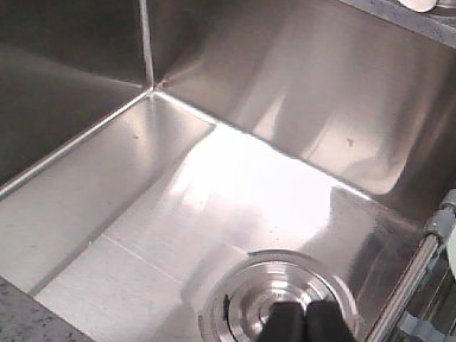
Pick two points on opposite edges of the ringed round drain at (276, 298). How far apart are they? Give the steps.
Physical size ≈ 11.9 cm
Edges: (212, 315), (342, 282)
Apparent size = sqrt((342 - 212)^2 + (315 - 282)^2) = 134 px
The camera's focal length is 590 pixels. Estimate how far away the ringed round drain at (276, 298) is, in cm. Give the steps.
Depth = focal length * physical size / apparent size = 590 * 11.9 / 134 = 52.4 cm
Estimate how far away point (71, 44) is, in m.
0.550
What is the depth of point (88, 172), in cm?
58.3
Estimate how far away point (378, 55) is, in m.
0.497
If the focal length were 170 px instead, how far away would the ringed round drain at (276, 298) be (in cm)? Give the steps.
Depth = focal length * physical size / apparent size = 170 * 11.9 / 134 = 15.1 cm
